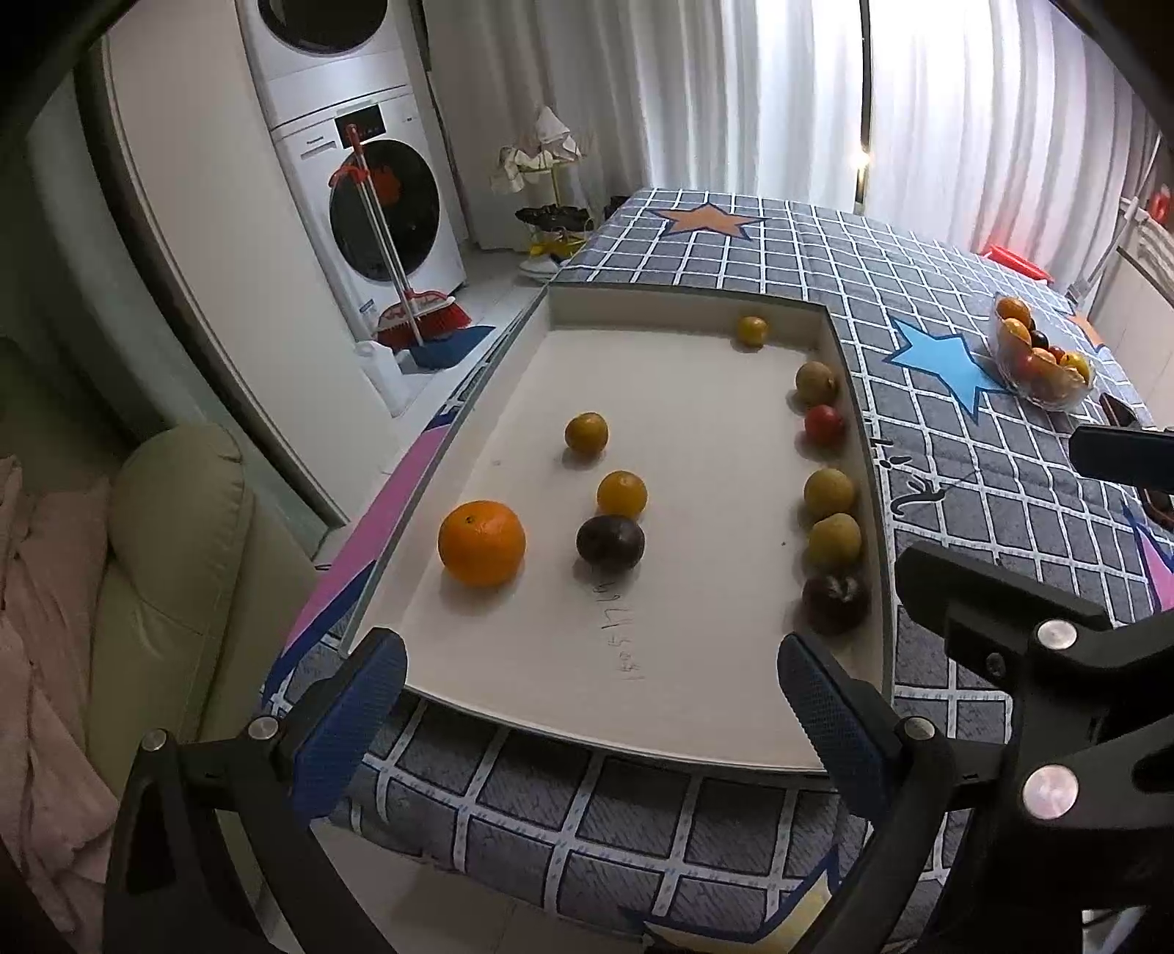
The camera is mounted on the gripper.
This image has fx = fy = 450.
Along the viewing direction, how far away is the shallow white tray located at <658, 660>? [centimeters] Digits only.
17.3
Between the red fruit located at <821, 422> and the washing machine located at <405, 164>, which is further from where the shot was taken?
washing machine
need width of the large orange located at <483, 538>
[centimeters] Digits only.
3.7
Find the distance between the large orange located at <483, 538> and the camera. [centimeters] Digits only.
18.2
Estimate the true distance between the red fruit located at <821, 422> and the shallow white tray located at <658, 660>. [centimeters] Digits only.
15.2
